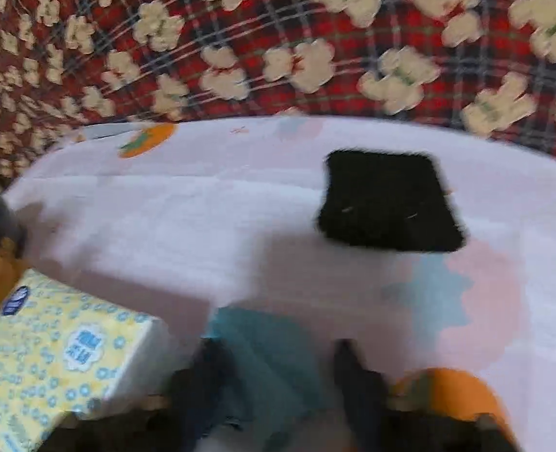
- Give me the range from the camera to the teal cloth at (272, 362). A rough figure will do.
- Close to 4 in.
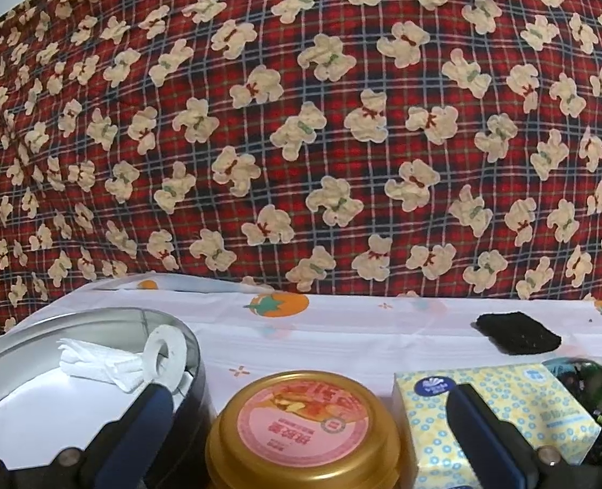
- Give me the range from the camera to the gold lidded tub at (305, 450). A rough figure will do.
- Close to 6 in.
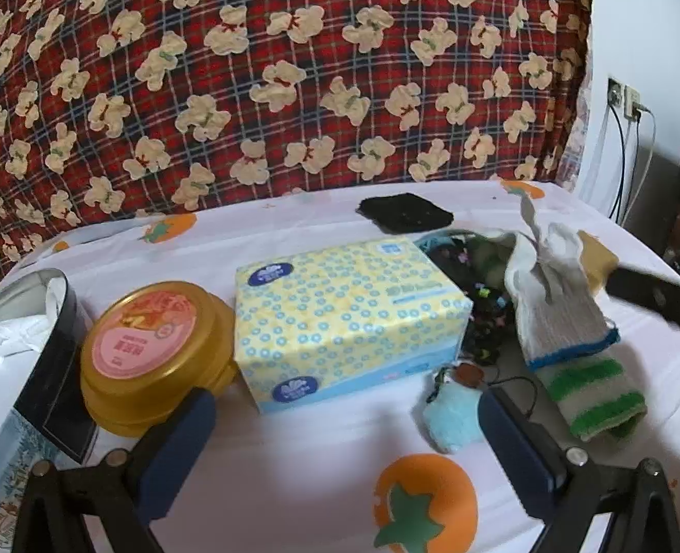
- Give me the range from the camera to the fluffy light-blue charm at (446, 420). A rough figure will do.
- Close to 6 in.
